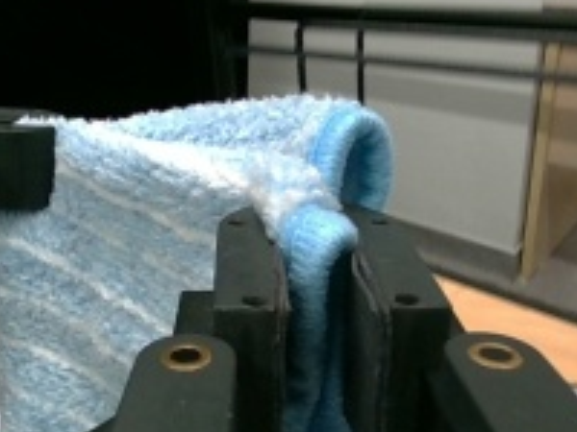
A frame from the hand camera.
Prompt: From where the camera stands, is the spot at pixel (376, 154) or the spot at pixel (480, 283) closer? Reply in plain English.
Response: Out of the spot at pixel (376, 154) and the spot at pixel (480, 283), closest to the camera is the spot at pixel (376, 154).

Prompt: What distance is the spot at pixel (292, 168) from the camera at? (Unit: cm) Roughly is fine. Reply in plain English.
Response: The distance between the lens and the spot at pixel (292, 168) is 11 centimeters.

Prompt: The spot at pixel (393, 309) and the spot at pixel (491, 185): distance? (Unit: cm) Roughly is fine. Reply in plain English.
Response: The spot at pixel (393, 309) and the spot at pixel (491, 185) are 159 centimeters apart.

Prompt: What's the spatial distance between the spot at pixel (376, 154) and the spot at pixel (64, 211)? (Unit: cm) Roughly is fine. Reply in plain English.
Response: Straight-line distance, the spot at pixel (376, 154) to the spot at pixel (64, 211): 9 centimeters.

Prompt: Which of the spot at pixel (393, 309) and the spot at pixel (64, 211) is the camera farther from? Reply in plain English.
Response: Between the spot at pixel (393, 309) and the spot at pixel (64, 211), the object deeper in the scene is the spot at pixel (64, 211).

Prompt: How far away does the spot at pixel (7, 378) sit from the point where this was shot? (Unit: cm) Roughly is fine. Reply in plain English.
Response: The camera sees the spot at pixel (7, 378) at a depth of 18 centimeters.

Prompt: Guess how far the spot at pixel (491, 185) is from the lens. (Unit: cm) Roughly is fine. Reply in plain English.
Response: The spot at pixel (491, 185) sits 159 centimeters from the camera.

